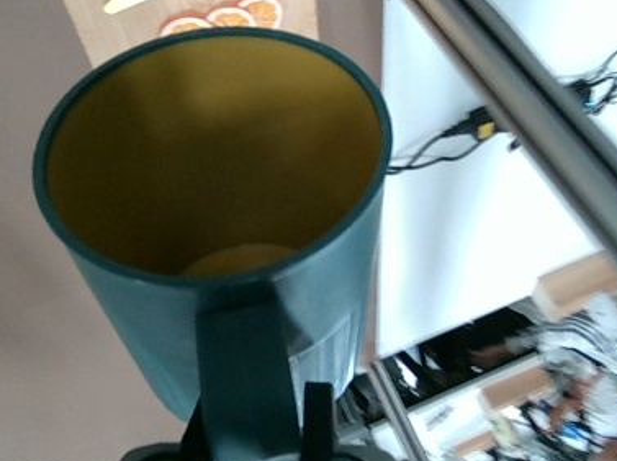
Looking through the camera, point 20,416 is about 1151 millimeters away.
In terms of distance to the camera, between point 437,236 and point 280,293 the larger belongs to point 437,236.
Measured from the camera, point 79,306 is 957 millimeters away.
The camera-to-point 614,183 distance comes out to 406 millimeters.
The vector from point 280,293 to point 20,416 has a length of 1191 millimeters.
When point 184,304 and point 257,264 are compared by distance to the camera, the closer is point 184,304.
